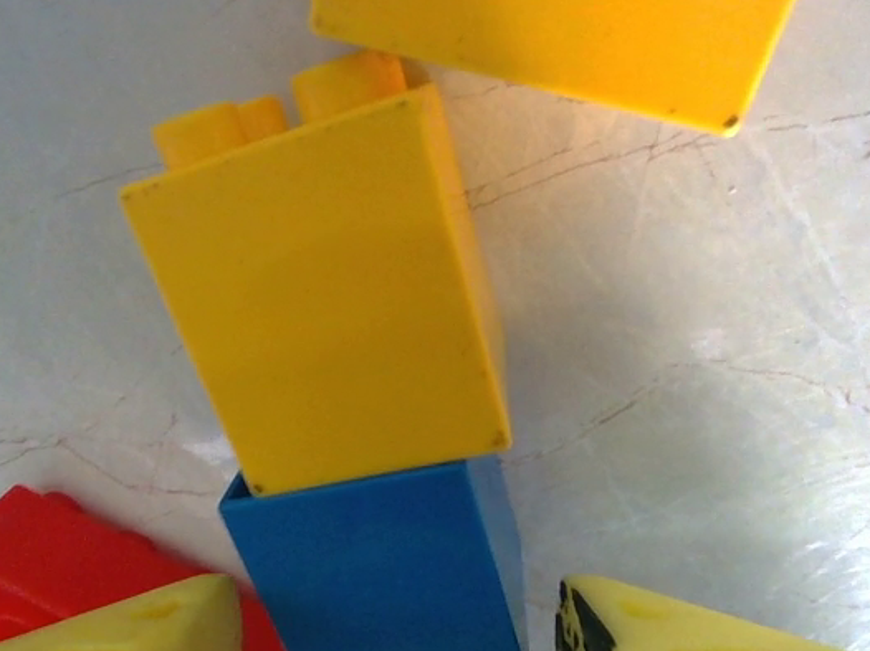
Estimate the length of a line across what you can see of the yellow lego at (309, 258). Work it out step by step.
Actual size: about 4.3 cm
Endpoints: (267, 99), (368, 474)
Size in pixels = sqrt((368 - 267)^2 + (474 - 99)^2) = 388 px
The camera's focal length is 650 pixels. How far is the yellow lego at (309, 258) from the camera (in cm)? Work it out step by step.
Depth = focal length * actual size / size in pixels = 650 * 4.3 / 388 = 7.2 cm
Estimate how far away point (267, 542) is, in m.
0.083
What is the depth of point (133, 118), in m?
0.092
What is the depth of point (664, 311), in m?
0.094
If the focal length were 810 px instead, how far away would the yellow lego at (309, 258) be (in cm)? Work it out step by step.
Depth = focal length * actual size / size in pixels = 810 * 4.3 / 388 = 9.0 cm
